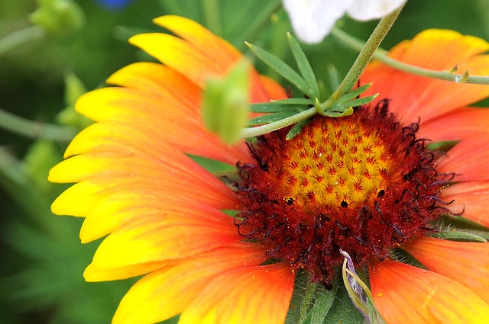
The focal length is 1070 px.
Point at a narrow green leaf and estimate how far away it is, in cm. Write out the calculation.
Location: (282, 68)
Edges: (246, 43), (313, 94)
Span in pixels = sqrt((313 - 246)^2 + (94 - 43)^2) = 84 px
Real span ≈ 1.1 cm
Distance = focal length * real span / span in pixels = 1070 * 1.1 / 84 = 14.0 cm
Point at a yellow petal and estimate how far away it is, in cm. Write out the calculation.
Location: (160, 242)
Edges: (86, 268), (231, 219)
Span in pixels = sqrt((231 - 86)^2 + (268 - 219)^2) = 153 px
Real span ≈ 1.9 cm
Distance = focal length * real span / span in pixels = 1070 * 1.9 / 153 = 13.3 cm
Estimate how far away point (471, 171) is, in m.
0.152
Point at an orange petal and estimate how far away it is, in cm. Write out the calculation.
Location: (157, 122)
Edges: (82, 96), (247, 157)
Span in pixels = sqrt((247 - 82)^2 + (157 - 96)^2) = 176 px
Real span ≈ 2.5 cm
Distance = focal length * real span / span in pixels = 1070 * 2.5 / 176 = 15.2 cm
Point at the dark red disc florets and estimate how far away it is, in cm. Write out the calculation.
Location: (338, 190)
Edges: (238, 215), (451, 175)
Span in pixels = sqrt((451 - 238)^2 + (215 - 175)^2) = 217 px
Real span ≈ 3.0 cm
Distance = focal length * real span / span in pixels = 1070 * 3.0 / 217 = 14.8 cm
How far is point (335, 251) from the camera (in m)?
0.142
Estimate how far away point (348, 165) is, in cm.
14.5
